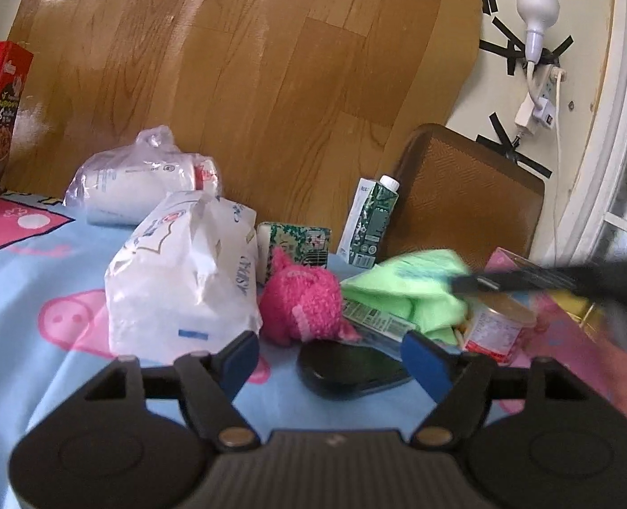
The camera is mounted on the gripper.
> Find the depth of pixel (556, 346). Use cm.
26.8 cm
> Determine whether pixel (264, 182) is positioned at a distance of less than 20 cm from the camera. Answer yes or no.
No
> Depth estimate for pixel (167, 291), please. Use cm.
15.5 cm
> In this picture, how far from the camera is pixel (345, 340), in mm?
226 mm
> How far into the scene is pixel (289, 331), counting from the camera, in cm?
21.3 cm
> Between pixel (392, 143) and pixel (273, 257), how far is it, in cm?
31.8 cm
